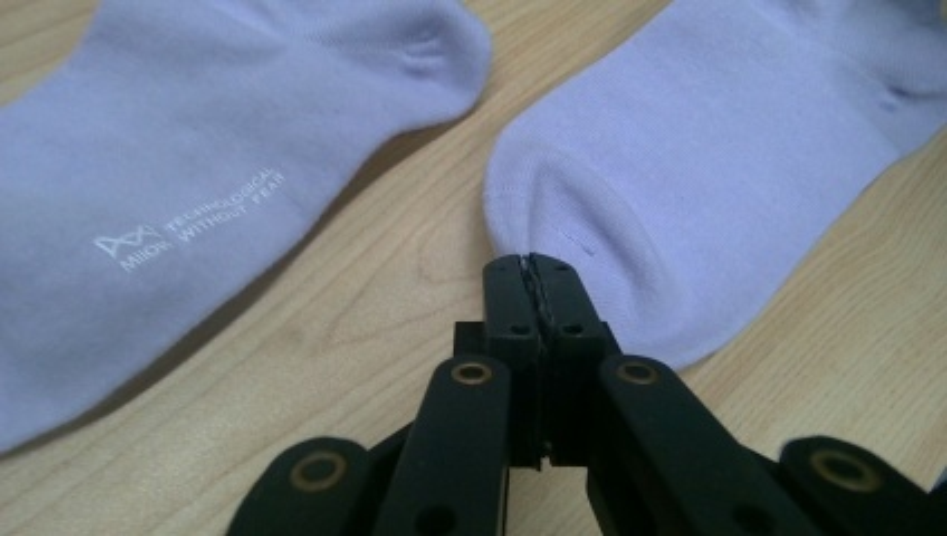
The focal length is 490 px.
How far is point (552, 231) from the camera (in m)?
0.12
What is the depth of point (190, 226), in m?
0.12
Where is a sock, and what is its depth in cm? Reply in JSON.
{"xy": [680, 170], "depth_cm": 13.6}
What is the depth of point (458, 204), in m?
0.14
